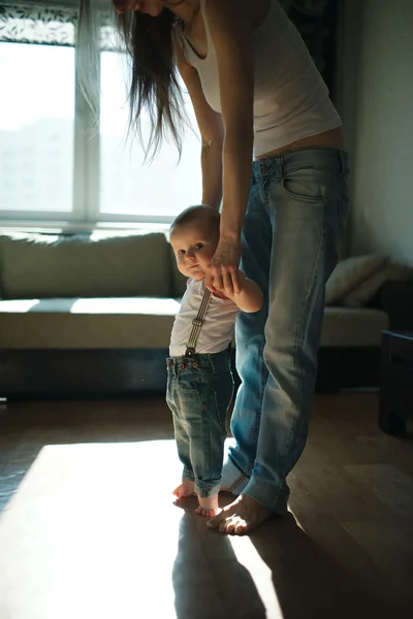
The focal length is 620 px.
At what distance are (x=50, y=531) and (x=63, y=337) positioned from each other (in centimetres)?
127

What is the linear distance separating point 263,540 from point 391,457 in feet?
2.54

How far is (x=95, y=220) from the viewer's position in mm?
3807

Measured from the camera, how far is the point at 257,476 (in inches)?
55.7

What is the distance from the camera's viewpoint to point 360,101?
12.6ft

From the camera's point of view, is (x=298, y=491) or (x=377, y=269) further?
(x=377, y=269)

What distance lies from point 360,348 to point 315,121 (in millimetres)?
1685

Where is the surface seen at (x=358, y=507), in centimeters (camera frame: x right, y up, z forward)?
(38, -50, 155)

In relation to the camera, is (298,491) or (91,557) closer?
(91,557)

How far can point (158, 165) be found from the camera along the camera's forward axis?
12.8 feet

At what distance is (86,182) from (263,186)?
8.46 feet

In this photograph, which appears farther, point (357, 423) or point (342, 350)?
point (342, 350)

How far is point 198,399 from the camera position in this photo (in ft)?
4.49

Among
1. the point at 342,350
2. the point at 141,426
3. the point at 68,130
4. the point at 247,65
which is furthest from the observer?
the point at 68,130

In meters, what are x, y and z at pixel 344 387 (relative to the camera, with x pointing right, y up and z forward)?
(0.63, -0.36, 2.84)

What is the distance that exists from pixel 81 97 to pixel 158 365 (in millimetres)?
1897

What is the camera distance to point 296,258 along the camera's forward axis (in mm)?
1330

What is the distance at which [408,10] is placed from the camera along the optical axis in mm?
3197

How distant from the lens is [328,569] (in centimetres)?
121

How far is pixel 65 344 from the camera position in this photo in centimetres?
256

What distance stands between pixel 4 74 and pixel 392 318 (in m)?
2.64

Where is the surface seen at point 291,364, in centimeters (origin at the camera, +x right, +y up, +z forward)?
(19, -12, 136)

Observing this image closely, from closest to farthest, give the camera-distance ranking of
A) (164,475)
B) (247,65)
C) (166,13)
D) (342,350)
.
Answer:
(247,65), (166,13), (164,475), (342,350)
